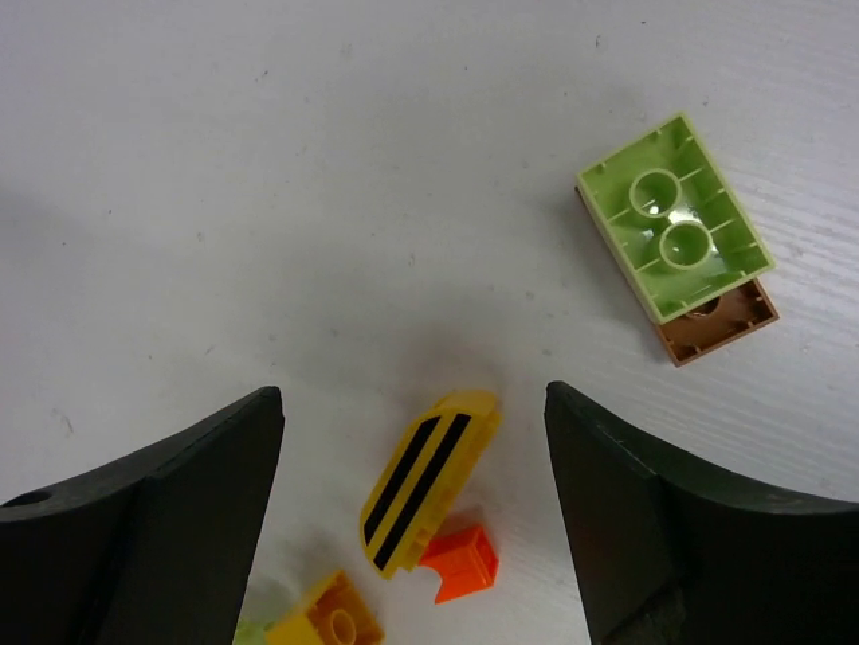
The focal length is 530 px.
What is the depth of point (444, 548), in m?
0.180
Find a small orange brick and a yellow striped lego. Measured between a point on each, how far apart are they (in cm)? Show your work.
Small orange brick: pixel (459, 562), depth ~ 17.7 cm
Yellow striped lego: pixel (430, 476), depth ~ 16.2 cm
Difference across the image ~ 3.5 cm
Depth difference = 17.7 - 16.2 = 1.5 cm
Distance = sqrt(difference across the image**2 + depth difference**2) = sqrt(3.5**2 + 1.5**2) = 3.8 cm
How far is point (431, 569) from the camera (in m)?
0.196
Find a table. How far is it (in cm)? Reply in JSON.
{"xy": [203, 161], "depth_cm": 21.0}
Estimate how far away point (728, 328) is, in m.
0.158
